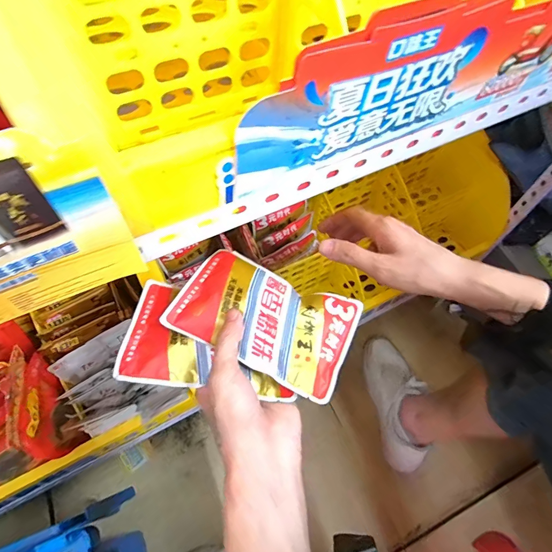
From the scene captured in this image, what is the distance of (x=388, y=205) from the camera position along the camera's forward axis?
752mm

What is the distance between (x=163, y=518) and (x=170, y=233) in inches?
29.46

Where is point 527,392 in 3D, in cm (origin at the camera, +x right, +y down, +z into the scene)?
(29.2, 13.5, 41.8)

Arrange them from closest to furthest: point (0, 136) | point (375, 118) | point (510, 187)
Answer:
point (0, 136) < point (375, 118) < point (510, 187)

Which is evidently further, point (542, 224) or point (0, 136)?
point (542, 224)

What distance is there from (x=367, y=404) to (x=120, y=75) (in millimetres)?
805

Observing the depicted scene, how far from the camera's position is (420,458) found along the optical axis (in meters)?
0.71

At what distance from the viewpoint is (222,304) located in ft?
1.05

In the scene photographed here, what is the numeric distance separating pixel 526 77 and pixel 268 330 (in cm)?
29.5

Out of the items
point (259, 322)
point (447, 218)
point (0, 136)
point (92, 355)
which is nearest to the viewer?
point (0, 136)

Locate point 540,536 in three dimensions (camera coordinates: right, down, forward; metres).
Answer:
(0.517, 0.509, 0.703)

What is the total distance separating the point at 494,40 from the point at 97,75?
0.26 metres

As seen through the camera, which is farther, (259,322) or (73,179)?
(259,322)

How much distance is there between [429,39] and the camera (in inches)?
7.94

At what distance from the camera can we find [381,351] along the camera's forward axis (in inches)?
33.40

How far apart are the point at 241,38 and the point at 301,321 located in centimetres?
22.1

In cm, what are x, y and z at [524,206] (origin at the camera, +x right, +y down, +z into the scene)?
(46.4, -13.1, 67.2)

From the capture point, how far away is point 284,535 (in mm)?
234

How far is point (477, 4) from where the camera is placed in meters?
0.20

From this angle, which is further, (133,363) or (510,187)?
(510,187)

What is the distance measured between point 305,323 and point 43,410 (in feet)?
1.35

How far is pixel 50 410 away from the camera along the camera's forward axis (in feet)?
1.64

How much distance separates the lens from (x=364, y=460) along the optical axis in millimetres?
790
